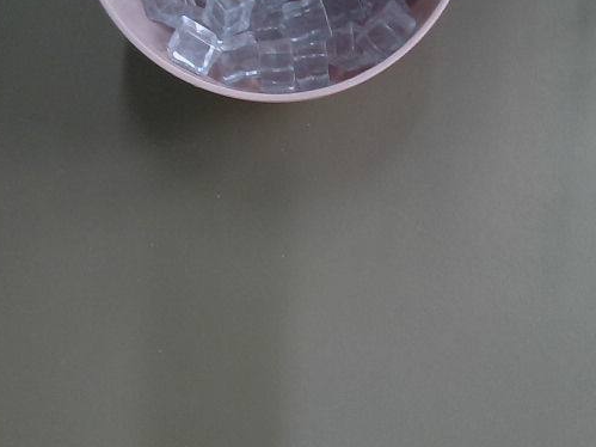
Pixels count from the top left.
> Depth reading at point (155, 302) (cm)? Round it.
Maybe 37 cm.
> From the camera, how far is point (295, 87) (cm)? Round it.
That's 30 cm.
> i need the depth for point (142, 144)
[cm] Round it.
The camera is 37 cm from point (142, 144).
